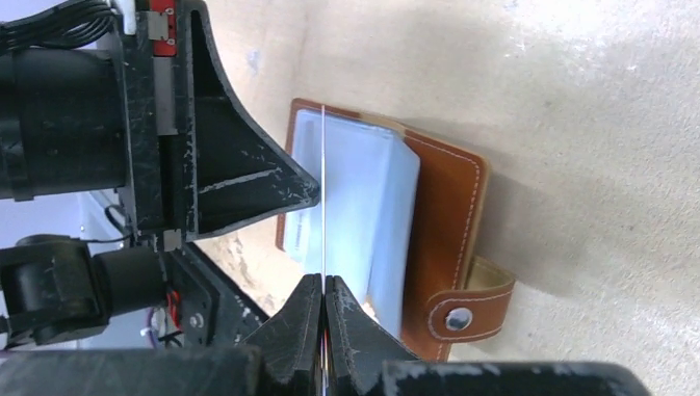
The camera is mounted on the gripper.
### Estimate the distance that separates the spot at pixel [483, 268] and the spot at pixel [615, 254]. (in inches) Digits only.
2.1

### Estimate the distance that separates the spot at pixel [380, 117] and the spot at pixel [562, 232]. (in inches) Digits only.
4.1

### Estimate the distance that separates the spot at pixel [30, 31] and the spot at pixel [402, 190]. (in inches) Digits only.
6.3

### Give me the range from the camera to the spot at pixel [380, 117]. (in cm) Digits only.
24.0

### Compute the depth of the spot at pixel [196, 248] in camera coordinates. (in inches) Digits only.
16.6

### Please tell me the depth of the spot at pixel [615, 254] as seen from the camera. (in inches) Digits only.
6.8

